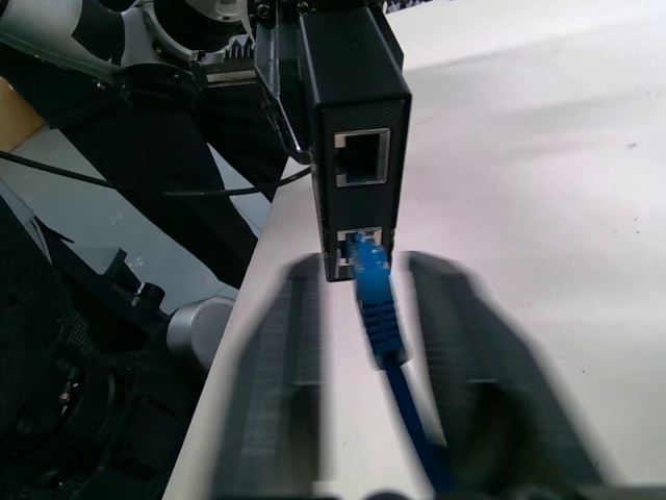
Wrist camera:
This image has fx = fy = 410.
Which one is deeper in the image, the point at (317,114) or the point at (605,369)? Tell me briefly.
The point at (605,369).

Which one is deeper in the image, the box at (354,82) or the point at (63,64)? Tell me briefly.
The point at (63,64).

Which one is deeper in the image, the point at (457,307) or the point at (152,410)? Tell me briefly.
The point at (152,410).

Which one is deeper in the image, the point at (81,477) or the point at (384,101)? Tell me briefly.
The point at (81,477).

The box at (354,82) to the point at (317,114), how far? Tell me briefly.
Just about 0.4 inches.

